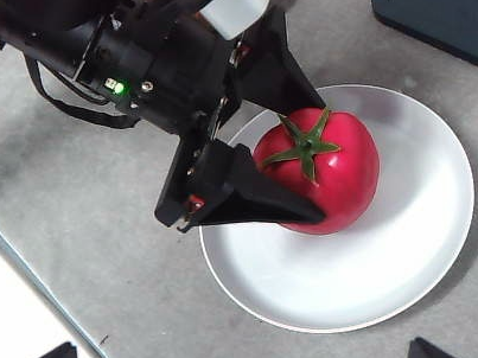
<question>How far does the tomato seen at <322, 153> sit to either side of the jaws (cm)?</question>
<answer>Right: 4.5 cm.</answer>
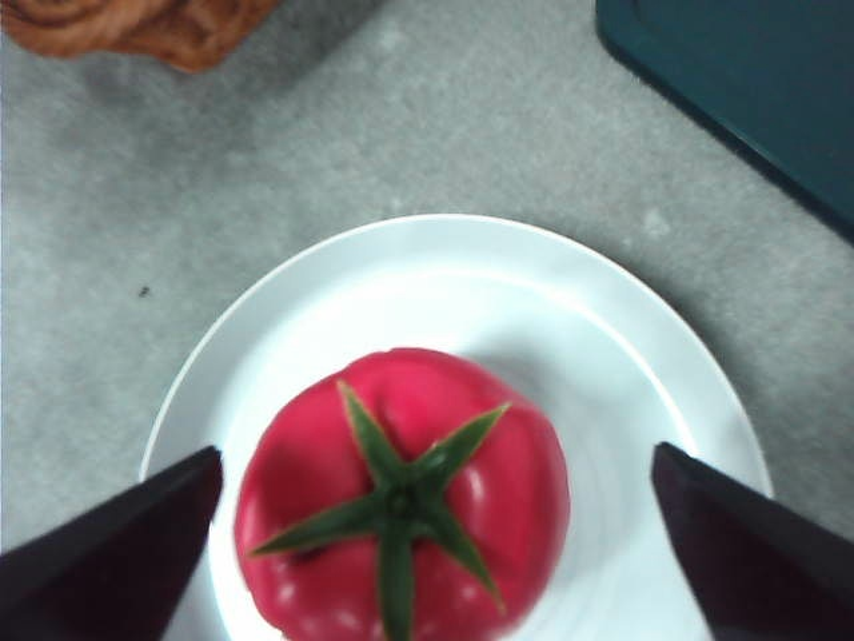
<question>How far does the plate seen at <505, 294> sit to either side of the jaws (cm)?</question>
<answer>Right: 2.1 cm.</answer>
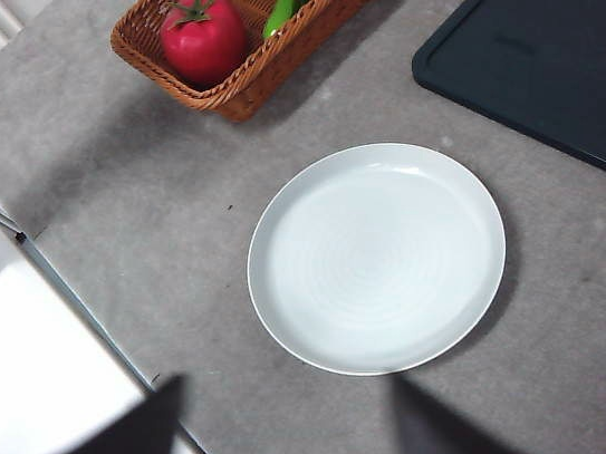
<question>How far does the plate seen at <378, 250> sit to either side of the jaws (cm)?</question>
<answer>Right: 7.0 cm.</answer>
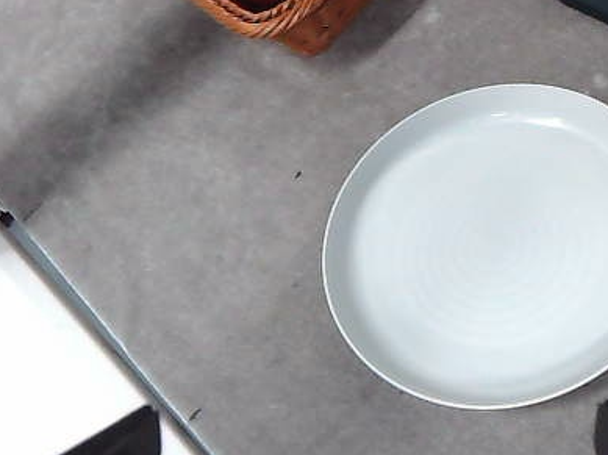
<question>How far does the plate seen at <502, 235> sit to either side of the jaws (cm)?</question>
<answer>Right: 6.6 cm.</answer>
